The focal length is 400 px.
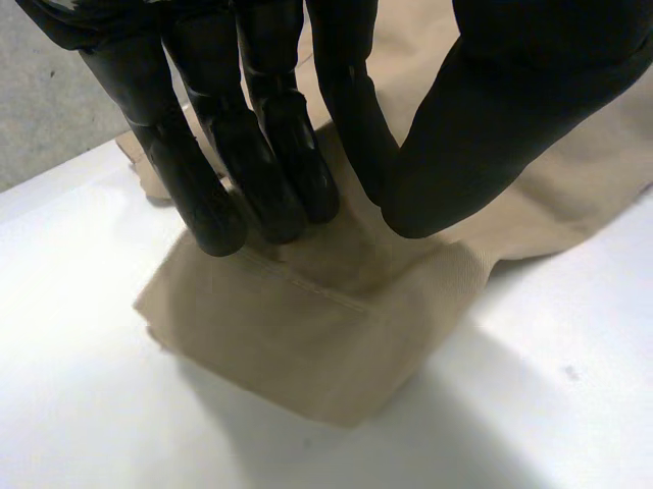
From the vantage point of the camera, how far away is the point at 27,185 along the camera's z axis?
52.6cm

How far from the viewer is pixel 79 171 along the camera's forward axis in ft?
1.676

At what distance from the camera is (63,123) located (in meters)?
0.533

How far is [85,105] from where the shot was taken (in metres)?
0.535

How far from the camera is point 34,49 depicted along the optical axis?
48.7 centimetres

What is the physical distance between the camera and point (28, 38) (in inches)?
18.93

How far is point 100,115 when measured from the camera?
54.8 centimetres

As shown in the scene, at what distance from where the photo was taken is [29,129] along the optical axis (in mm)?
518

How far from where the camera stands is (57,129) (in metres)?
0.532

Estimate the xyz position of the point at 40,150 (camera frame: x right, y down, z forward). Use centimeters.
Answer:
(-38.6, -13.2, 53.3)
